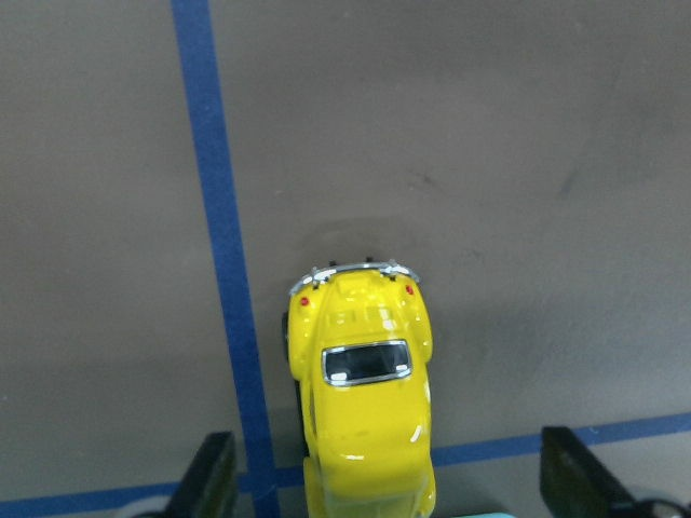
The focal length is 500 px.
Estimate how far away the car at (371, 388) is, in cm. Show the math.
Physical size ≈ 4.1 cm
Endpoints: (298, 390), (429, 387)
Apparent size = √((429 − 298)² + (390 − 387)²) = 131 px
Distance = focal length × physical size ÷ apparent size = 500 × 4.1 ÷ 131 = 15.6 cm
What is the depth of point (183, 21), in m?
0.140
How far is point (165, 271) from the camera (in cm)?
16.5
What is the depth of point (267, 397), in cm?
18.6
